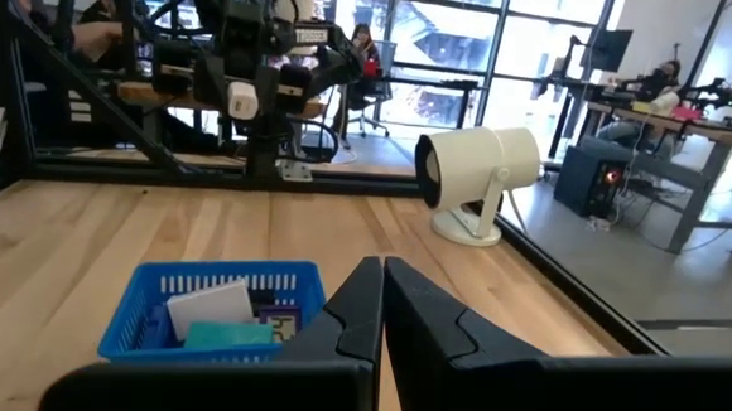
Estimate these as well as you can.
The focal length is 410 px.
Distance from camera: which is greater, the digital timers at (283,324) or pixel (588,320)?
pixel (588,320)
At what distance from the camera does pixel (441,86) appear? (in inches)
~158.5 in
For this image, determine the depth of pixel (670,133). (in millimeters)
~2995 mm
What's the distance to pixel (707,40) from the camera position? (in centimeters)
~331.2 cm
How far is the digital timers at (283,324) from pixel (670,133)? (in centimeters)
~353.8 cm
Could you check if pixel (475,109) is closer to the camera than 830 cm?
yes
